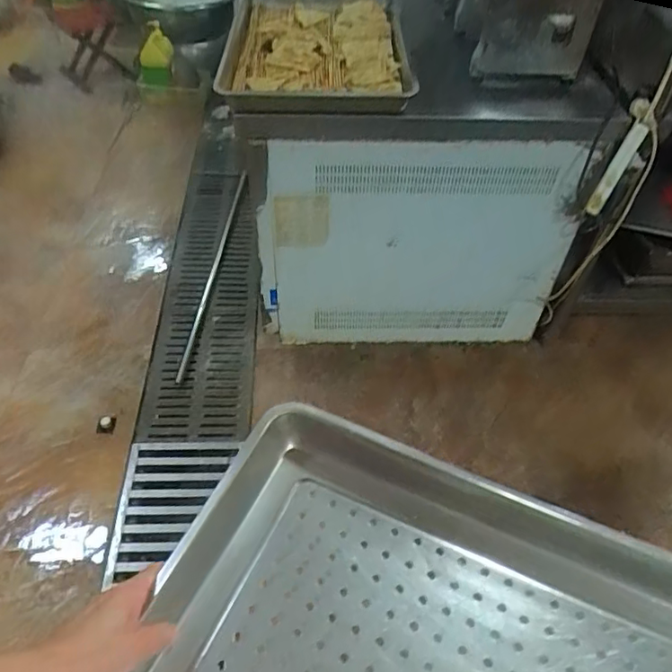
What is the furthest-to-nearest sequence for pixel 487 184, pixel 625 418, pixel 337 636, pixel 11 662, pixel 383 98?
pixel 625 418 > pixel 487 184 > pixel 383 98 > pixel 337 636 > pixel 11 662

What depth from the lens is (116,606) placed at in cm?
45.2

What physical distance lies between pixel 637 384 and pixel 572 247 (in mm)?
586

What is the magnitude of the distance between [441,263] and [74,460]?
1104 mm

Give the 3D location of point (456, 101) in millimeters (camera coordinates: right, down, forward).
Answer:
(267, -516, 1266)

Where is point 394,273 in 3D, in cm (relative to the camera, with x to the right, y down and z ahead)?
(15.3, -16.2, 148.8)

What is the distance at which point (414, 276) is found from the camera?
1.501 m

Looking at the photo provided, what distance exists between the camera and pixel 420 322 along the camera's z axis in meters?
1.633

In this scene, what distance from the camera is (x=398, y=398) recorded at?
1724mm

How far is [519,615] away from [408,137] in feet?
3.028

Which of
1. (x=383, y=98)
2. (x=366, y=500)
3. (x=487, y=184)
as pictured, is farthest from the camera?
(x=487, y=184)

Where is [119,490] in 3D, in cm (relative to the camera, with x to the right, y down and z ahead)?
(-56.2, 40.1, 149.3)

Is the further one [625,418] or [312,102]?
[625,418]

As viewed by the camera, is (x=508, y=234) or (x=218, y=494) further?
(x=508, y=234)

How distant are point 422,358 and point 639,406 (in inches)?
25.61

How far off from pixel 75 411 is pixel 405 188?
112.8 centimetres

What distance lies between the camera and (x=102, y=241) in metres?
2.185

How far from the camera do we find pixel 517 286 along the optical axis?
1.520 metres

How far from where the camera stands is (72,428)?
5.240ft

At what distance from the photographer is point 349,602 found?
1.768ft

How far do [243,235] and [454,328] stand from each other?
88.7 cm

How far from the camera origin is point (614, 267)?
1697 mm

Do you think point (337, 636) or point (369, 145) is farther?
point (369, 145)
